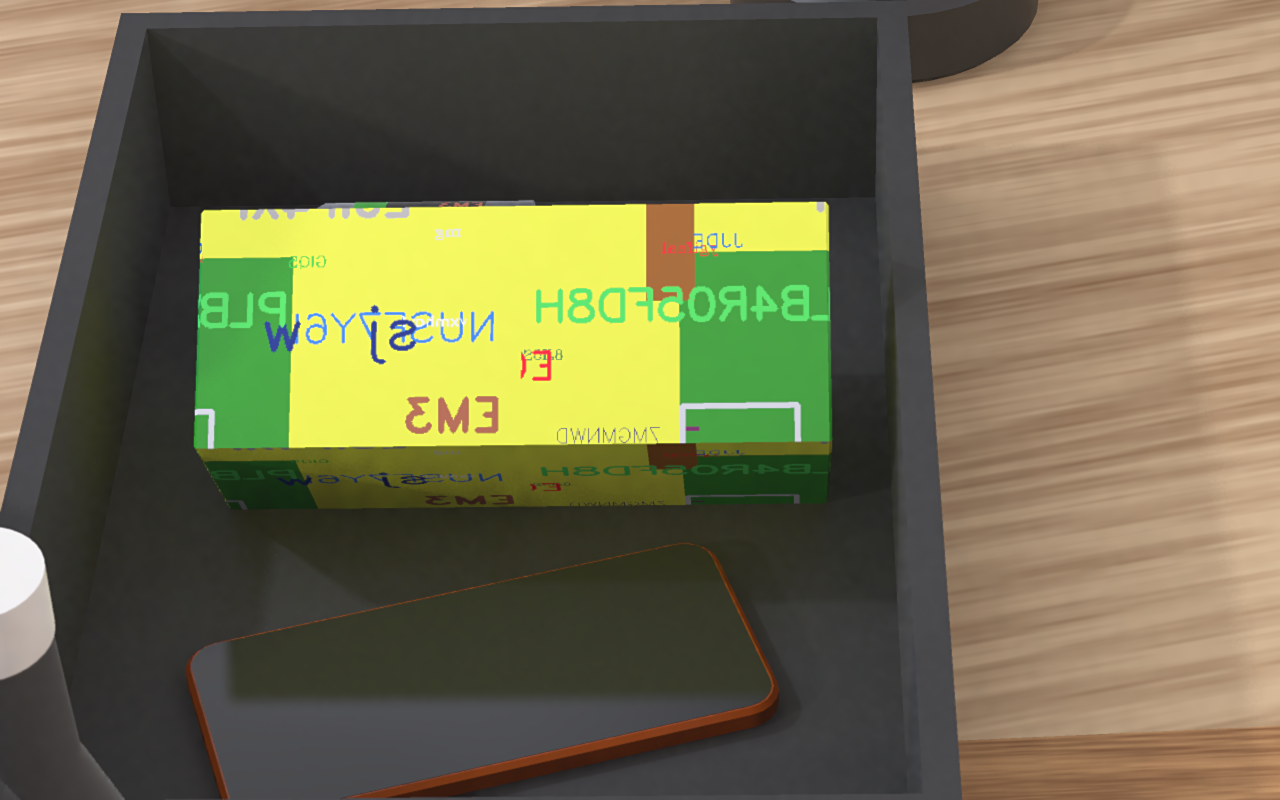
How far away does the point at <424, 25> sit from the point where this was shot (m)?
1.205

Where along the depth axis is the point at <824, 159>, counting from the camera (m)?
1.235

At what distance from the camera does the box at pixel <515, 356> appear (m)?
1.060

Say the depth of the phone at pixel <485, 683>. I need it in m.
1.048

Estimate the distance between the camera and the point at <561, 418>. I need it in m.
1.055

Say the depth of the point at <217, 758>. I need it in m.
1.027

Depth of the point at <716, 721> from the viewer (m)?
1.034

